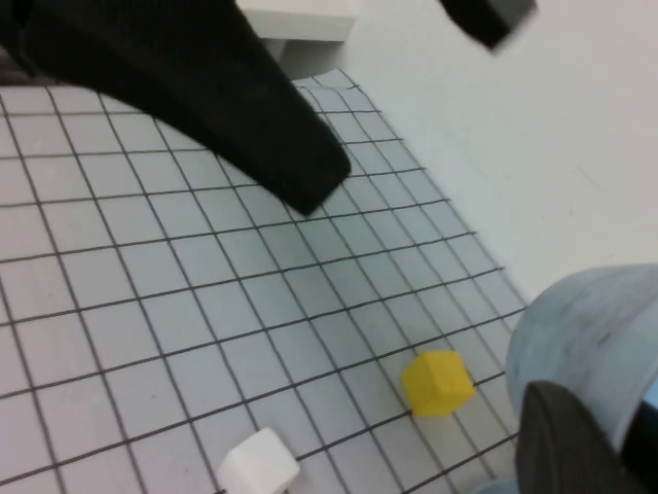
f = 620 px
<question>which is nearer, the surface at (463, 150) or the surface at (121, 399)</question>
<answer>The surface at (121, 399), by the look of it.</answer>
<question>Out of the surface at (619, 439) and the surface at (51, 191), which one is the farther away?</question>
<answer>The surface at (51, 191) is farther.</answer>
<question>Tell me how far into the scene the surface at (209, 249) sits, measured from the camera.</question>
<answer>20.0 inches or so.</answer>
<question>am i right that the surface at (547, 261) is further from camera than the surface at (71, 217)
Reply YES or NO.</question>
<answer>YES</answer>
<question>Let me check the distance from the surface at (51, 191) to the surface at (547, 261).</question>
<answer>17.6 inches or so.</answer>
